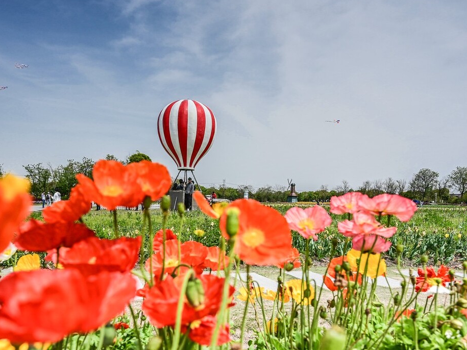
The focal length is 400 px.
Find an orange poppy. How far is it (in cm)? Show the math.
Location: (260, 233)
Endpoints: (232, 202), (282, 261)
Size in pixels = sqrt((282 - 232)^2 + (261 - 202)^2) = 77 px
Physical size ≈ 7.5 cm
Distance = focal length * physical size / size in pixels = 400 * 7.5 / 77 = 39.0 cm
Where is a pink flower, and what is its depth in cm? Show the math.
Location: (389, 206)
Endpoints: (360, 202), (416, 209)
Size in pixels = sqrt((416 - 360)^2 + (209 - 202)^2) = 56 px
Physical size ≈ 8.8 cm
Distance = focal length * physical size / size in pixels = 400 * 8.8 / 56 = 62.9 cm
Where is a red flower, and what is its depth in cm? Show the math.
Location: (101, 254)
Endpoints: (52, 258), (138, 252)
Size in pixels = sqrt((138 - 52)^2 + (258 - 252)^2) = 86 px
Physical size ≈ 7.5 cm
Distance = focal length * physical size / size in pixels = 400 * 7.5 / 86 = 34.9 cm
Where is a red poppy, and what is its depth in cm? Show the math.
Location: (169, 301)
Endpoints: (141, 308), (233, 291)
Size in pixels = sqrt((233 - 141)^2 + (308 - 291)^2) = 94 px
Physical size ≈ 8.5 cm
Distance = focal length * physical size / size in pixels = 400 * 8.5 / 94 = 36.2 cm
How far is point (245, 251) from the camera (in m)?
0.38
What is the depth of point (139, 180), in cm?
41.5
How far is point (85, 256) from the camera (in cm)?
35.3
